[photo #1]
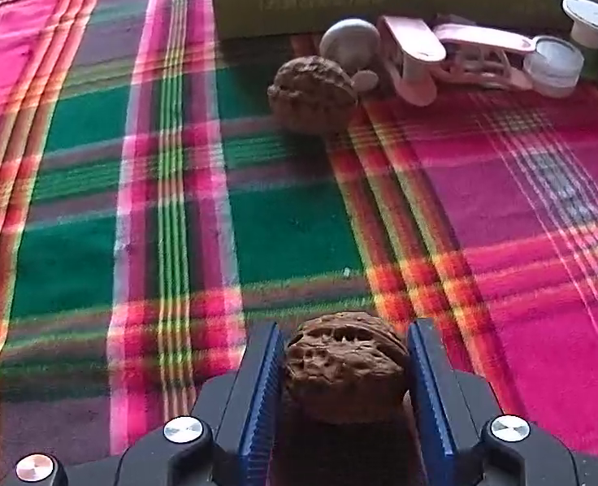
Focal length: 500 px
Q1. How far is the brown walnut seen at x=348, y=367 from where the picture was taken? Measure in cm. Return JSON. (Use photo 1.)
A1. {"result_cm": 10.3}

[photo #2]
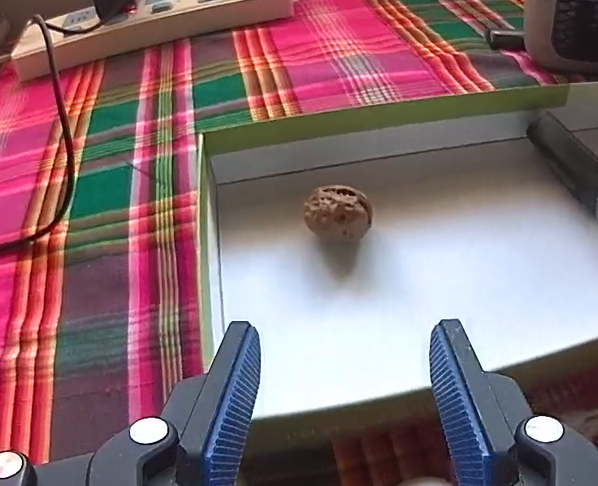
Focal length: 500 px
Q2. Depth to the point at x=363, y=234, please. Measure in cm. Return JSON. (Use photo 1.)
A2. {"result_cm": 15.0}

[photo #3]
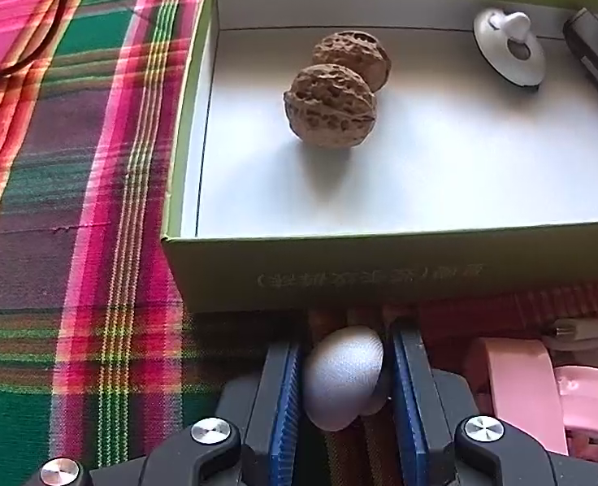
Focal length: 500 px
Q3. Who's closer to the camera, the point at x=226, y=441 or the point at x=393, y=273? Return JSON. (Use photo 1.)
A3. {"result": "point at x=226, y=441"}

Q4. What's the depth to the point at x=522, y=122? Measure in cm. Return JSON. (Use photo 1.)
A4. {"result_cm": 18.1}

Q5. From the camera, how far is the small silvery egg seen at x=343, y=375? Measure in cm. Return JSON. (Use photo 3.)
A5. {"result_cm": 10.4}

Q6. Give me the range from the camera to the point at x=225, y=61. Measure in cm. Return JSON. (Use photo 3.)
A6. {"result_cm": 20.2}

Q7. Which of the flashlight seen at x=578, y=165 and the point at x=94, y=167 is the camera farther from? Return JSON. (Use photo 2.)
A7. {"result": "point at x=94, y=167"}

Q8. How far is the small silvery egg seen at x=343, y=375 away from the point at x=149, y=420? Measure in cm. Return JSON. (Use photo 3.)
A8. {"result_cm": 5.5}

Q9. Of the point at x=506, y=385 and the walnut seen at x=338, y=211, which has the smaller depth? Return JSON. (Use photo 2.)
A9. {"result": "point at x=506, y=385"}

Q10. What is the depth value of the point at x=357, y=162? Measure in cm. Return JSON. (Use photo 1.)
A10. {"result_cm": 16.9}

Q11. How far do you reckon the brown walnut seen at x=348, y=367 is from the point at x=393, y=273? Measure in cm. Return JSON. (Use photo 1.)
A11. {"result_cm": 4.6}

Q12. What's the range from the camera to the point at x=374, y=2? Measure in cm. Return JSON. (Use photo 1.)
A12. {"result_cm": 21.1}

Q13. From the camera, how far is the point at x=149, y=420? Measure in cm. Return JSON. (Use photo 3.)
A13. {"result_cm": 12.2}

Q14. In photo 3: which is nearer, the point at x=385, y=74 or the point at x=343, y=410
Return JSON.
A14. {"result": "point at x=343, y=410"}

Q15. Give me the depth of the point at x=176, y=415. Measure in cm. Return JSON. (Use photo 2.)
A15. {"result_cm": 8.7}

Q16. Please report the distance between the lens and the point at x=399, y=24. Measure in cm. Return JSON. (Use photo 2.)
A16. {"result_cm": 37.4}

